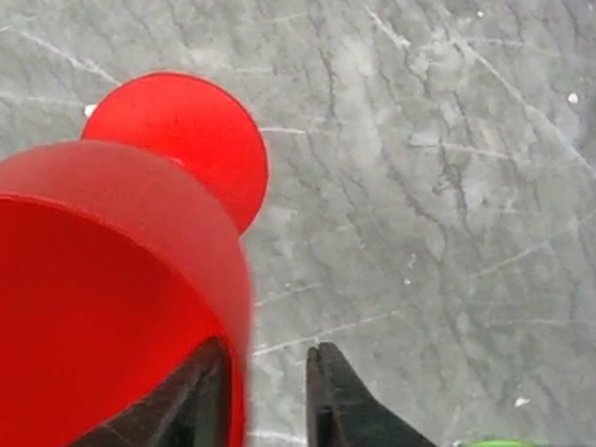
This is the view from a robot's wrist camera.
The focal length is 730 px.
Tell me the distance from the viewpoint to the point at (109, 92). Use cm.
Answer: Somewhere near 28.0 cm.
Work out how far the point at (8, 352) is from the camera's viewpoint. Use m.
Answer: The point at (8, 352) sits about 0.179 m away.
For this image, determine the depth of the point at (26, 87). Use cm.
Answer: It's 28.1 cm away.
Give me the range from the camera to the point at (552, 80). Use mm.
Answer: Roughly 273 mm.
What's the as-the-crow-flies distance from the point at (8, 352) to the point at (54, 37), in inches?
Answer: 5.6 in or so.
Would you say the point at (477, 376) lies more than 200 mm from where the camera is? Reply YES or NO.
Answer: YES
